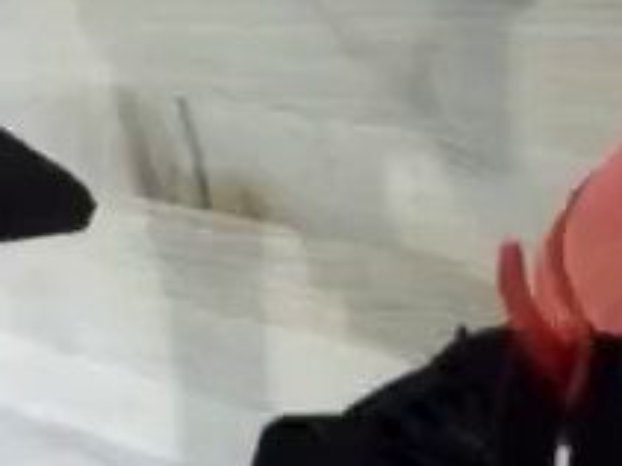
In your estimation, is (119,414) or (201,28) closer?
(201,28)

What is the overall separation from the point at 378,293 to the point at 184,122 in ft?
0.337

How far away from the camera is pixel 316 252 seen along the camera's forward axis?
41.7 cm

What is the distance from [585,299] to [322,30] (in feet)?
0.572

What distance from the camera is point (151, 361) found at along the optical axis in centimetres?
51.3

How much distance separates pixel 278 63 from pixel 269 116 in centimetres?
2.2

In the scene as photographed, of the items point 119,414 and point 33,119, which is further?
point 119,414

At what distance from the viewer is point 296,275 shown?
1.406ft

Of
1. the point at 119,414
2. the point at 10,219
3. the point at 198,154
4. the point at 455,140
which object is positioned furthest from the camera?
the point at 119,414

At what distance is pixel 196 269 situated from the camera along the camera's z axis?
468 millimetres

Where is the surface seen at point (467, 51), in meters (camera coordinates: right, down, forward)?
(0.049, -0.057, 0.339)

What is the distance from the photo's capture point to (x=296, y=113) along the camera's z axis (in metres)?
0.397

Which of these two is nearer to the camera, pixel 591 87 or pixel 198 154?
pixel 591 87

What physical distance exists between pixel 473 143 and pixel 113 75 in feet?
0.554

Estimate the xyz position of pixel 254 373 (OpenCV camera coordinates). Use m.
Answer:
(-0.022, 0.059, 0.468)

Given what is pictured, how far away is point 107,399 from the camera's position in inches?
21.61

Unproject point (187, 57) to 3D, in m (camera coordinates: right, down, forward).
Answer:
(-0.044, -0.065, 0.424)

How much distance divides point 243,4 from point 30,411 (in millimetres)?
293

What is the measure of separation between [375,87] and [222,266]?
0.400 ft

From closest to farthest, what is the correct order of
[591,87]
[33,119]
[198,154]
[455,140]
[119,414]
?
[591,87] < [455,140] < [198,154] < [33,119] < [119,414]

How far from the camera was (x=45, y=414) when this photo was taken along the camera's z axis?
1.939 ft

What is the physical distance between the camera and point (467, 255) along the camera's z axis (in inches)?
14.48

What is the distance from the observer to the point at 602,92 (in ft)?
1.022
